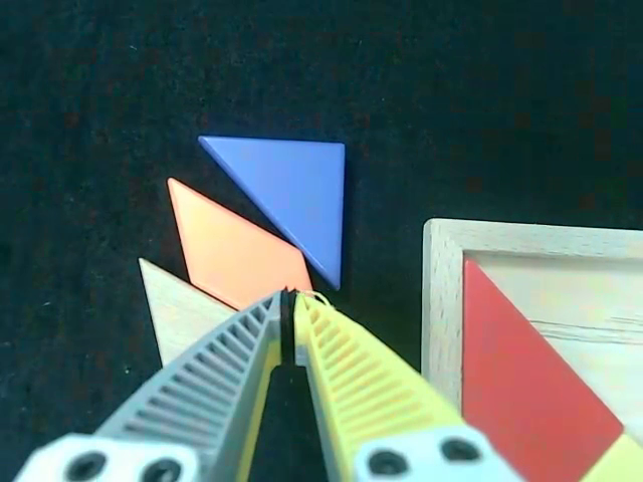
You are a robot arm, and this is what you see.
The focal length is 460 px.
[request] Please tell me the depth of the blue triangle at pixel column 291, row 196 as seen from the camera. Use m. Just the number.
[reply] 0.145
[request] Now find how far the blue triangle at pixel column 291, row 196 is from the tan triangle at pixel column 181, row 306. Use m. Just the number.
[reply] 0.048
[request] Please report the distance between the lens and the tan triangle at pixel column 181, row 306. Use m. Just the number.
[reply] 0.141
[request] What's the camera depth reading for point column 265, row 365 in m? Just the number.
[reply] 0.110
